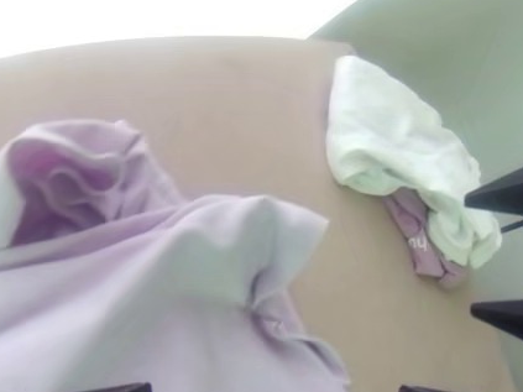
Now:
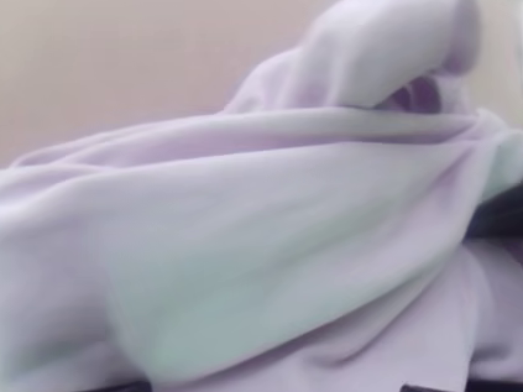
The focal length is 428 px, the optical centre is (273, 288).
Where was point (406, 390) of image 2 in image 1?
on the gripper
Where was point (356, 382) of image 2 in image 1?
out of view
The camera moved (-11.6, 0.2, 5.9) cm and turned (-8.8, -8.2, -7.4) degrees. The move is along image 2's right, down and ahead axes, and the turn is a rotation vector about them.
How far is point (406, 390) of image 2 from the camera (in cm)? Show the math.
Same point in image 1: it moves with the camera, so can't triangulate
Depth ≈ 10.5 cm
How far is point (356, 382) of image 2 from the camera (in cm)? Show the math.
Same point in image 1: out of view, so can't triangulate
Depth ≈ 12.7 cm
